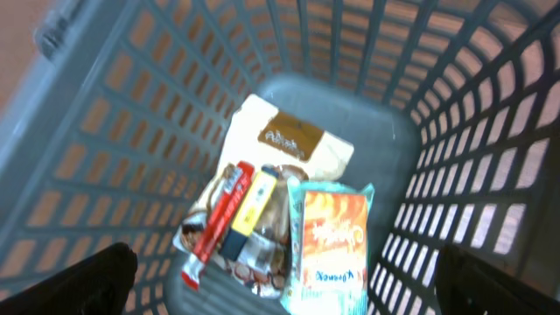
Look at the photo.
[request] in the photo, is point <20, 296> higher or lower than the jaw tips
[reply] In the photo, point <20, 296> appears lower than the jaw tips.
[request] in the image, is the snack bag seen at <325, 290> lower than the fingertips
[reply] Yep.
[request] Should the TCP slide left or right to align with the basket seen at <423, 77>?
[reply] Right!
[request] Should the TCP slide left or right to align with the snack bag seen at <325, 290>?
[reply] Right!
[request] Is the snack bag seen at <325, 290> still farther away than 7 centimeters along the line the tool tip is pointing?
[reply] yep
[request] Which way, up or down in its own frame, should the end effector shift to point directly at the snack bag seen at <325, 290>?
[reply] It's down in the gripper's frame.
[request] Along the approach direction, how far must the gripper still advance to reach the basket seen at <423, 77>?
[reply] I'd say 21.5 centimeters.
